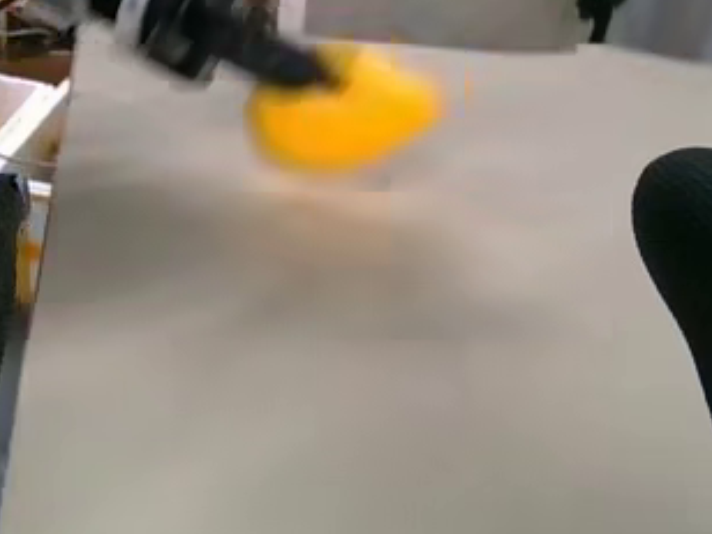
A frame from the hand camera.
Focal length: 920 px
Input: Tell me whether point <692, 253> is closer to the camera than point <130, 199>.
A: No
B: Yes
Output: B
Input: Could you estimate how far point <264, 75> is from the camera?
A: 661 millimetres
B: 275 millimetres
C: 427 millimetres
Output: C
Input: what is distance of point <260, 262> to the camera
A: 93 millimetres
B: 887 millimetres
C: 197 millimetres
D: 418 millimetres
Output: D
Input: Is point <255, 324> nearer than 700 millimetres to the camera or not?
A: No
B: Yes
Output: B
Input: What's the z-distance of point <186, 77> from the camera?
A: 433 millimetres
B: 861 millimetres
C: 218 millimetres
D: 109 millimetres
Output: A
